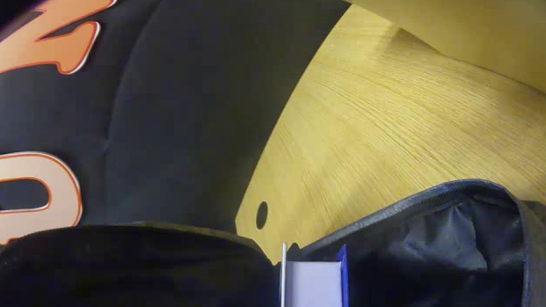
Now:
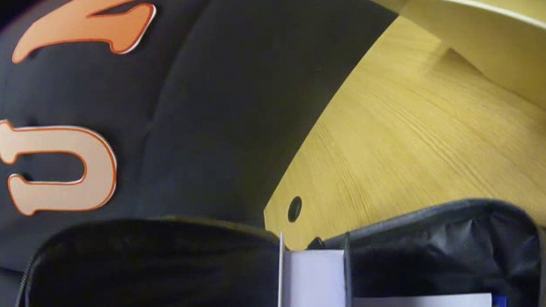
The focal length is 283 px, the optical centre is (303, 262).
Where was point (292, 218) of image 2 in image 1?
[260, 225]
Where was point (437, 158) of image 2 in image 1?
[394, 145]
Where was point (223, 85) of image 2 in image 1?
[174, 95]
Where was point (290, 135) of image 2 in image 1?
[249, 138]
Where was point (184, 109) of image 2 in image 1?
[138, 123]
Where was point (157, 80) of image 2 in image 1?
[108, 97]
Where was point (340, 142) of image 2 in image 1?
[298, 140]
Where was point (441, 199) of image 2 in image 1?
[406, 188]
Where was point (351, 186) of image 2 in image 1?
[311, 184]
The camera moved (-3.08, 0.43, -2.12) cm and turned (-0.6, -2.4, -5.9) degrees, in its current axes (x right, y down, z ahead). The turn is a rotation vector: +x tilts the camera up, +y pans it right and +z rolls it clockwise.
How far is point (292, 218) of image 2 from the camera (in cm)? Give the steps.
Match in image 1: (260, 225)
Lens distortion: too large to triangulate
Estimated depth ≈ 55.7 cm
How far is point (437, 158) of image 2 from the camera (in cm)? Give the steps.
Match in image 1: (394, 145)
Lens distortion: too large to triangulate
Estimated depth ≈ 24.8 cm
